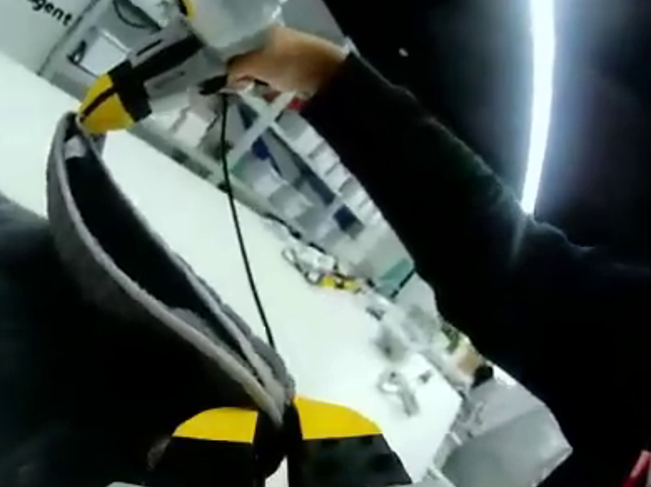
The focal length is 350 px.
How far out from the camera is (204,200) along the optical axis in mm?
988

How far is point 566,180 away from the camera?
302.7cm

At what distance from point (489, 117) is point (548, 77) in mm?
1439

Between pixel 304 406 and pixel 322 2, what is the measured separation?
3.705 meters

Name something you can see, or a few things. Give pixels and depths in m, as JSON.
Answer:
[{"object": "towel", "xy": [32, 347], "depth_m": 0.159}]

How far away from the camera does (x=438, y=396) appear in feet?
3.850

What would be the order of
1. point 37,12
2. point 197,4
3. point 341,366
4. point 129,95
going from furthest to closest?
point 37,12
point 341,366
point 129,95
point 197,4

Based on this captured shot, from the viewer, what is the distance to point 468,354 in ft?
12.389

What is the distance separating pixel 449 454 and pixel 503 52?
9.092 feet

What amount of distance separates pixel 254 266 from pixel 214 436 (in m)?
0.734

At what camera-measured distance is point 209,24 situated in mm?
198

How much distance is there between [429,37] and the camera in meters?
2.692

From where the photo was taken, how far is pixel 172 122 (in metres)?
2.373

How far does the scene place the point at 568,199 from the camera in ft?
10.636

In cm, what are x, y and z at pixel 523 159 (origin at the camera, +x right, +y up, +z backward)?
(220.6, 90.4, -337.7)

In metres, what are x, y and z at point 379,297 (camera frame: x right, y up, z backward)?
(0.271, -0.265, -1.723)

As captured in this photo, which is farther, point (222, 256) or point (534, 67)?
point (534, 67)

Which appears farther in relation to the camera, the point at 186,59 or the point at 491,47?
the point at 491,47
